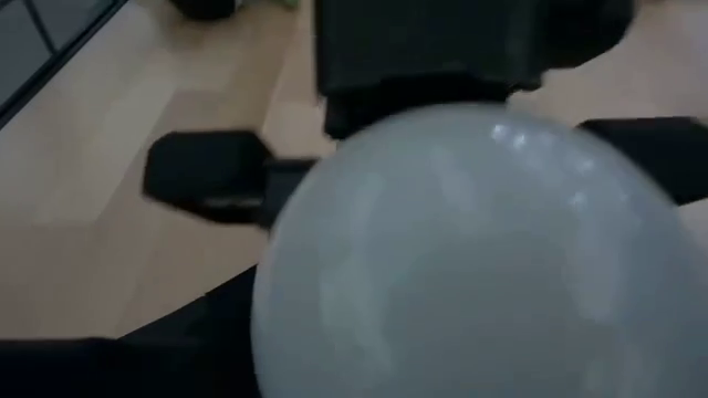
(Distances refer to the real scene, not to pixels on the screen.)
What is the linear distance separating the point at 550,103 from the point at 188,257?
10.69 inches

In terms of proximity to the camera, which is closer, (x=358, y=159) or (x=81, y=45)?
(x=358, y=159)

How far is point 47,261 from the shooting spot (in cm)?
20.0

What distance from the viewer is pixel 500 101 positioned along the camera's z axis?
79mm

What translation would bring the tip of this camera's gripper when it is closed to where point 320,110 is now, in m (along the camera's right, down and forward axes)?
(-0.038, -0.087, 0.163)

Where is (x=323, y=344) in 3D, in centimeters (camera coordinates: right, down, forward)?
(-0.5, 2.2, 5.4)

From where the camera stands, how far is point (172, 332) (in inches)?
2.38

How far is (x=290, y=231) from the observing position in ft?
0.20

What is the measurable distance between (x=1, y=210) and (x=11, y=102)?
0.12 metres

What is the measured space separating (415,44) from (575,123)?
0.23 metres

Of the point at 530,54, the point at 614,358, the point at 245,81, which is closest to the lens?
the point at 614,358

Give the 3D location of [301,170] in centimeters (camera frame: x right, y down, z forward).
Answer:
(-2.0, -1.1, 12.9)

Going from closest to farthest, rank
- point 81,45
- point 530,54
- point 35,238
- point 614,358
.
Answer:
1. point 614,358
2. point 530,54
3. point 35,238
4. point 81,45

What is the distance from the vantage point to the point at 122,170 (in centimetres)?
23.9

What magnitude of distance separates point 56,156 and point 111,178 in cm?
5.1

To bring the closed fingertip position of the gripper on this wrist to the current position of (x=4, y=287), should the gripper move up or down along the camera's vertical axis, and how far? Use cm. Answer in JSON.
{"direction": "down", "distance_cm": 2.8}

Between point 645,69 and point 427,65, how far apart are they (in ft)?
1.06

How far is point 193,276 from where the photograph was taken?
193 millimetres

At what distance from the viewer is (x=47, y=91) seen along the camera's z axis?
11.52 inches

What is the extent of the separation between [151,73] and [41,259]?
17.6 centimetres

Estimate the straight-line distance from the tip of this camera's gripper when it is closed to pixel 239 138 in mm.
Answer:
67

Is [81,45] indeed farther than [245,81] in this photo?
Yes

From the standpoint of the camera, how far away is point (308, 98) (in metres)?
0.28

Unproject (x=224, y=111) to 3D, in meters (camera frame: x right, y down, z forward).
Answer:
(-0.102, -0.069, 0.275)

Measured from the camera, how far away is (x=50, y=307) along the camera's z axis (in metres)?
0.18

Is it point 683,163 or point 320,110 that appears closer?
point 683,163

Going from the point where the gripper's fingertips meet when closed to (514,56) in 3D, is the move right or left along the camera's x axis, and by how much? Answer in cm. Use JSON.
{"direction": "right", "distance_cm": 2.2}
